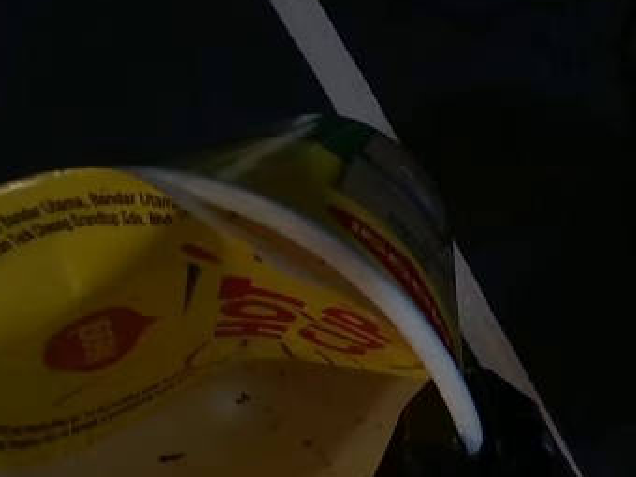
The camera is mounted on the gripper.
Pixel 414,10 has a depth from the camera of 0.57 meters.
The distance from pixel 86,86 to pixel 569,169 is 0.39 meters.
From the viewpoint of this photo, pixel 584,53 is 0.54 meters away.
